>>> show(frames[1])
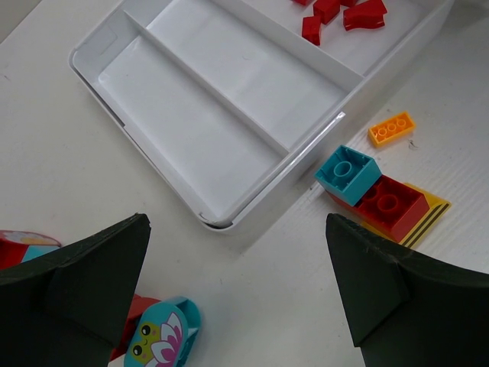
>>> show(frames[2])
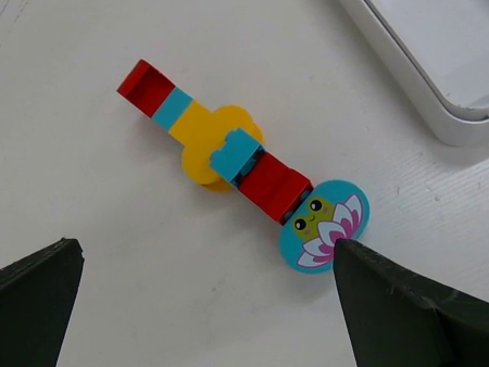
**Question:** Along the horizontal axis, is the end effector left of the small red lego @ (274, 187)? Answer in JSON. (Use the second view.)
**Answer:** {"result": true}

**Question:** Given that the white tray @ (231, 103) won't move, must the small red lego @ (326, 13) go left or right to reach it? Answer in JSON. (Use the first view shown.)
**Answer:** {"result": "left"}

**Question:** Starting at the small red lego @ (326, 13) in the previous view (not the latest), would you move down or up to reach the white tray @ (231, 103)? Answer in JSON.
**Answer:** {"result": "down"}

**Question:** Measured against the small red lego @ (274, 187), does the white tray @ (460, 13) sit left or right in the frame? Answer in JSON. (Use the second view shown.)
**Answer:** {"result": "right"}

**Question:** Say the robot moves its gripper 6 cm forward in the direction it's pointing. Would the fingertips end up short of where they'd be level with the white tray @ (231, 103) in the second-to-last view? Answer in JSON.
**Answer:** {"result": true}

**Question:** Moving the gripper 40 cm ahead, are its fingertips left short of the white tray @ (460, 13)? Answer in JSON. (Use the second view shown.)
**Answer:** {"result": false}

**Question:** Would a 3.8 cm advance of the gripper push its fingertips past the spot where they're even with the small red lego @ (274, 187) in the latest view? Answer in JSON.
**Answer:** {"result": false}

